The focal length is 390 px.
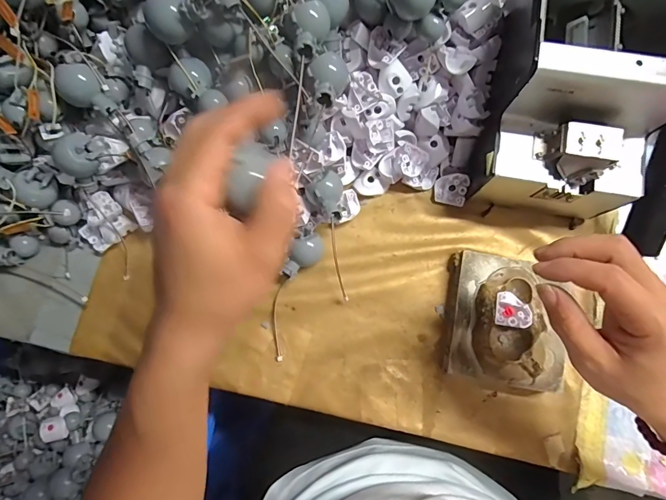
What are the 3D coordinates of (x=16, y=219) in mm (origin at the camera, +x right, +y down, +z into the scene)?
(-312, -30, 388)

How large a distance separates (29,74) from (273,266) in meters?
0.300

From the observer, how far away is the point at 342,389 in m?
0.377

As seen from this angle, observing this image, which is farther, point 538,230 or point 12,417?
point 12,417

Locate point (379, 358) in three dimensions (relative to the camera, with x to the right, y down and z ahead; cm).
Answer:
(4.5, 10.5, 38.0)

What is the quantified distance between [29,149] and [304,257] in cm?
26.4

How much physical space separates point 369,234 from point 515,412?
8.66 inches

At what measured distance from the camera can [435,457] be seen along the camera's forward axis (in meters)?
0.388

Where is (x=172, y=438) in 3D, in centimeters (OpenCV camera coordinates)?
(-8.5, 9.9, 20.8)

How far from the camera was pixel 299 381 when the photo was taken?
37.8 cm

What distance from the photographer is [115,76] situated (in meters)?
0.365

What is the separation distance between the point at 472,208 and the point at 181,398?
1.067 ft

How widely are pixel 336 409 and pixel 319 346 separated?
6.0cm

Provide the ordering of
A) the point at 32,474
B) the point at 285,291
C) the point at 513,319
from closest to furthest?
1. the point at 513,319
2. the point at 285,291
3. the point at 32,474

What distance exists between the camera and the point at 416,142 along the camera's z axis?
40.1 cm

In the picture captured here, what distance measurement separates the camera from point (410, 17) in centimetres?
32.9

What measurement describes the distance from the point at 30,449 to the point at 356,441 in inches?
18.58

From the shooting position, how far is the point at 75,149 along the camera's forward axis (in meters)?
0.332

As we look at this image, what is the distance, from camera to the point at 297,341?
0.385 m

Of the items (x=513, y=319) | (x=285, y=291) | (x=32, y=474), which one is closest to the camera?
(x=513, y=319)

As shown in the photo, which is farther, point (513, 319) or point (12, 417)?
point (12, 417)

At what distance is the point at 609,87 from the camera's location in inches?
11.53

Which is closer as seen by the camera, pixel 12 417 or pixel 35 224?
pixel 35 224
